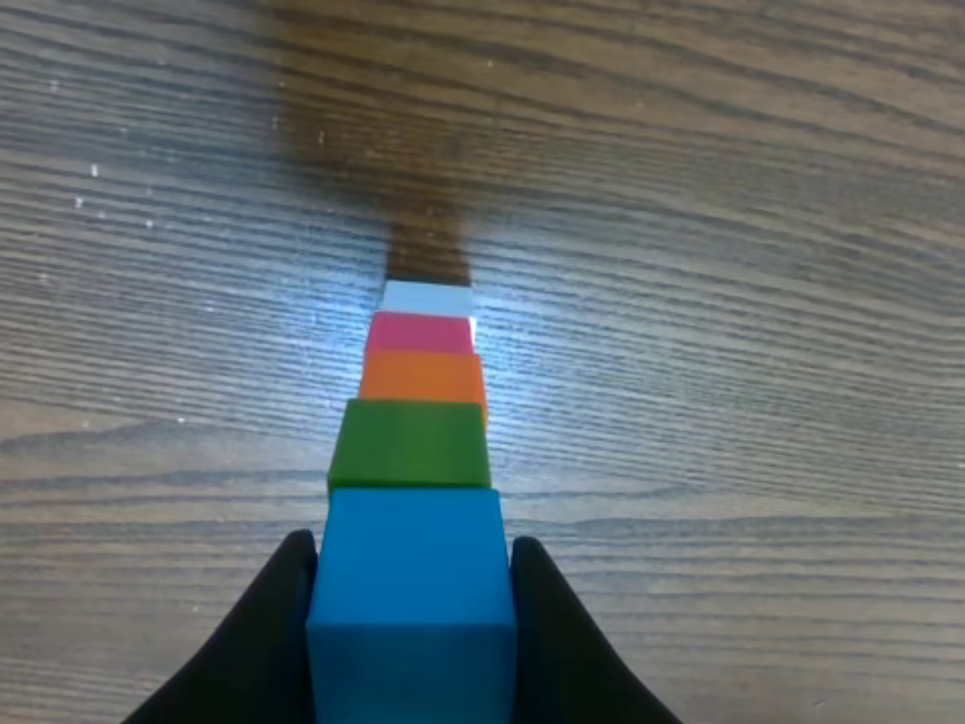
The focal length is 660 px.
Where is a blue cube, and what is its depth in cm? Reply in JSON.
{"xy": [413, 632], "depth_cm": 7.6}
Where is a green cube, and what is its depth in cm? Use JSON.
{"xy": [413, 443], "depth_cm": 10.6}
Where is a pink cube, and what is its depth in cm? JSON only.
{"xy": [405, 332], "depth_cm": 16.1}
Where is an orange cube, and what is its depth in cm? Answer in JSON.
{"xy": [427, 375], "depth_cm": 13.7}
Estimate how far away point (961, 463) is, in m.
0.22
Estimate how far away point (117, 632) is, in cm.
26.0
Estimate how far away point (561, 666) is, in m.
0.07
